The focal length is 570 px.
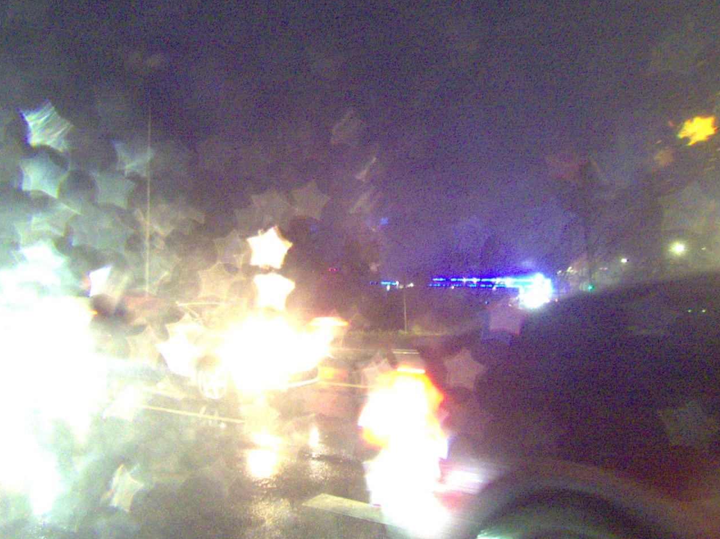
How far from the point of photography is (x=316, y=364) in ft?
26.4

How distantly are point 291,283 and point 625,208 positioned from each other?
22633 mm

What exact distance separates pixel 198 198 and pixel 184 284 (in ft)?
25.1

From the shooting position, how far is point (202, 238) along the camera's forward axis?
159ft

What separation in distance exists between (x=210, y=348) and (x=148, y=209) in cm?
1328

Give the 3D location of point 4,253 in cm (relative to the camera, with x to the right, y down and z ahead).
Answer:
(-3805, -173, 5755)

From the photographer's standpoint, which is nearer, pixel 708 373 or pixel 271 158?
pixel 271 158

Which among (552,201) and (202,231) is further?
(202,231)

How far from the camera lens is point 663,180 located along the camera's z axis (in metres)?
43.7

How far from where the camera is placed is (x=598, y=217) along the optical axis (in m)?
31.9

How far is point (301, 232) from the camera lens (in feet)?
140

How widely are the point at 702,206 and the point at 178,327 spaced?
36.2 meters

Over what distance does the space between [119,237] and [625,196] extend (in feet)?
146

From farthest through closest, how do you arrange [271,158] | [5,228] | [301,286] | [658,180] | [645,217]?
[5,228] → [658,180] → [301,286] → [645,217] → [271,158]

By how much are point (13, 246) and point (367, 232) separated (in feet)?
142

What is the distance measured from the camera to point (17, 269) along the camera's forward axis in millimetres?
55093

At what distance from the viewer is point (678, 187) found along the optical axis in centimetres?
4398

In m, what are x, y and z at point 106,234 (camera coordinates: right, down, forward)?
(-23.26, -3.11, 50.14)

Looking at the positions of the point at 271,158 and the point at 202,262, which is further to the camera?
the point at 202,262

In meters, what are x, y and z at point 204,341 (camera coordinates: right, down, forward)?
(-2.16, 0.98, 7.68)

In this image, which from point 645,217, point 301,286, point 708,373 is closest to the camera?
point 708,373

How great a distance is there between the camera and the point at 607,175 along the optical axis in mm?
31874

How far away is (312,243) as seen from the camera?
4433 centimetres
